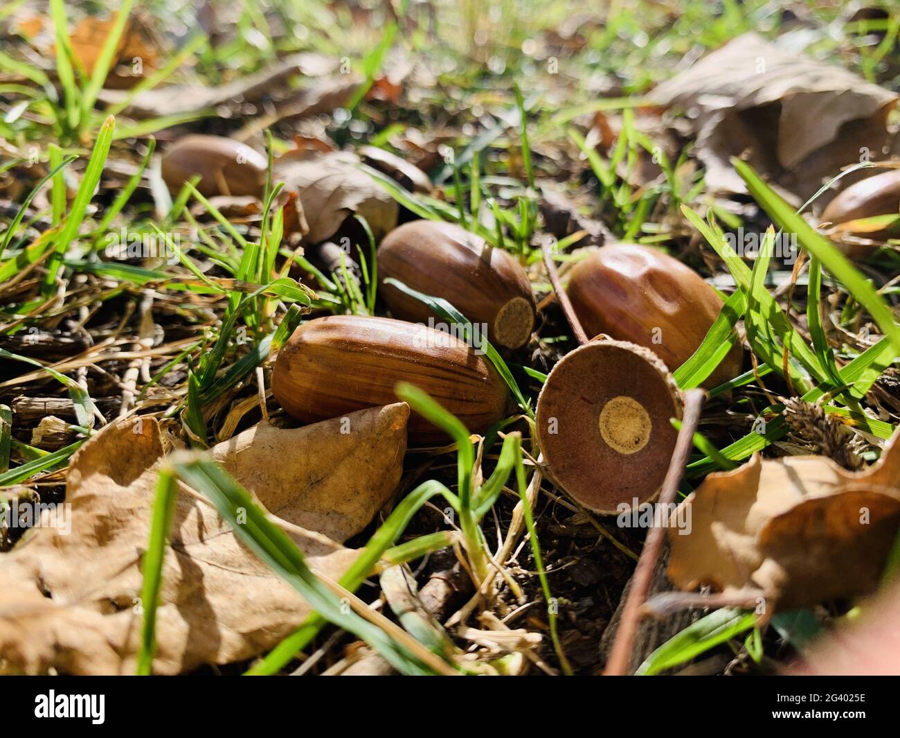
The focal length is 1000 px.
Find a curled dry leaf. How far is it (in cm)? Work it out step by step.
Position in the image: (221, 93)
Opposite edges: (102, 102), (338, 62)
Size in the image = √((338 - 102)² + (102 - 62)²) = 239 px
True size ≈ 5.5 cm
Depth = focal length × true size / size in the image = 1000 × 5.5 / 239 = 23.0 cm
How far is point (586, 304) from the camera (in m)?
0.136
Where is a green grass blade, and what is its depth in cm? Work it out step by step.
Position in the image: (285, 556)
Opposite edges: (174, 459), (428, 673)
Size in the image = √((428 - 174)² + (673 - 459)²) = 332 px
True size ≈ 3.2 cm
Depth = focal length × true size / size in the image = 1000 × 3.2 / 332 = 9.6 cm
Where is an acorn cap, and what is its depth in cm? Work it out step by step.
Position in the image: (608, 423)
Opposite edges: (606, 513), (610, 341)
Size in the image = √((610 - 606)² + (513 - 341)²) = 172 px
True size ≈ 2.0 cm
Depth = focal length × true size / size in the image = 1000 × 2.0 / 172 = 11.6 cm
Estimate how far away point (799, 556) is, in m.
0.097
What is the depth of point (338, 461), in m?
0.116
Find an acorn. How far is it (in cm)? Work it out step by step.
Position in the image: (378, 366)
Opposite edges: (277, 360), (506, 386)
Size in the image = √((506 - 277)² + (386 - 360)²) = 230 px
True size ≈ 2.8 cm
Depth = focal length × true size / size in the image = 1000 × 2.8 / 230 = 12.2 cm
